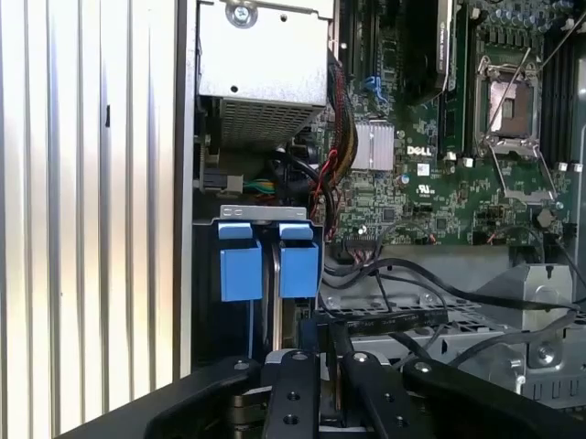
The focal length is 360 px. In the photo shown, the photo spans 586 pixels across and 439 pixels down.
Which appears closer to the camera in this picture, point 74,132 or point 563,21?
point 74,132

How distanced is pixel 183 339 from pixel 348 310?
207 millimetres

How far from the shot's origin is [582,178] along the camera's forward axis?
0.392 meters

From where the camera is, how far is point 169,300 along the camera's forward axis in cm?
32.7

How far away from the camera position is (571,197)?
0.398 meters

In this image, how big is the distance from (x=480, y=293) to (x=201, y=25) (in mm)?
311

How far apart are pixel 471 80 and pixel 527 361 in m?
0.263

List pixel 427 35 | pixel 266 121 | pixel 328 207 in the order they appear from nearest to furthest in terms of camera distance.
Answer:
1. pixel 266 121
2. pixel 328 207
3. pixel 427 35

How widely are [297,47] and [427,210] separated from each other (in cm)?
23.0

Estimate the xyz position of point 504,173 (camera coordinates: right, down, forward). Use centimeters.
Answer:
(22.1, -5.3, 37.5)

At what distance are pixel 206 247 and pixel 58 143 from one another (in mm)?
151

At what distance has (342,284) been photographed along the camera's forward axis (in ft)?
1.138

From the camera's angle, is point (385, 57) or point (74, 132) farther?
point (385, 57)

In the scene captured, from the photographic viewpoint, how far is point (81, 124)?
1.000 ft

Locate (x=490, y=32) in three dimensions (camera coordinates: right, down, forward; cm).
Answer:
(19.5, -19.0, 35.4)

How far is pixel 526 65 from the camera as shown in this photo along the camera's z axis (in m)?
0.373

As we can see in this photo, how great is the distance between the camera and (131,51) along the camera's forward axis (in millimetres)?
313

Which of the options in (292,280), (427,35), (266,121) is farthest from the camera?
(427,35)

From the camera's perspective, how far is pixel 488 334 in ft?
0.927

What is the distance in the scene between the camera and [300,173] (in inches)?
10.93

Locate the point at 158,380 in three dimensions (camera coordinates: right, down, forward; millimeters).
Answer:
(-120, 141, 325)

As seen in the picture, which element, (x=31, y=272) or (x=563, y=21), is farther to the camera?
(x=563, y=21)

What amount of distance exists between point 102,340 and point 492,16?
1.580 ft
